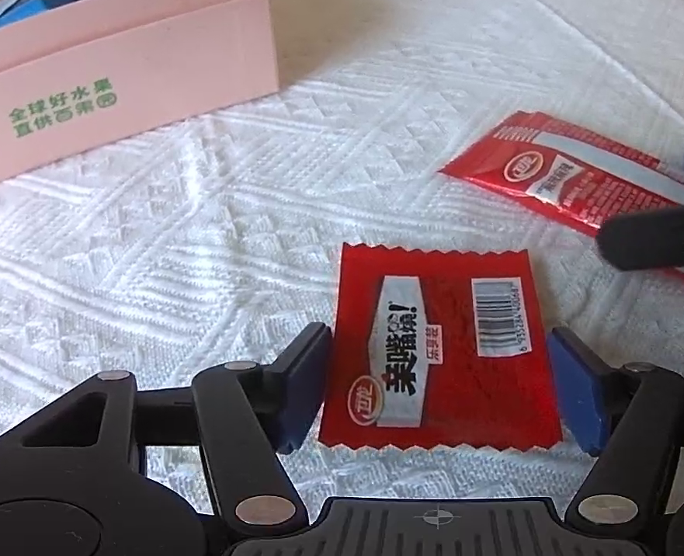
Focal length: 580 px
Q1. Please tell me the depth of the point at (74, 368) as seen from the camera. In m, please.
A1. The point at (74, 368) sits about 0.167 m away.

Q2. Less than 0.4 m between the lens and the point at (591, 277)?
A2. Yes

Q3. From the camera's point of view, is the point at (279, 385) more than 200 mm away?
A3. No

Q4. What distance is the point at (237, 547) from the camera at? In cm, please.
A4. That's 6.0 cm.

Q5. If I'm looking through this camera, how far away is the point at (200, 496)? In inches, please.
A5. Somewhere near 5.5 in.

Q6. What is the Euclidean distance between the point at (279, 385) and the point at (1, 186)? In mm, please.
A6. My estimate is 193 mm.

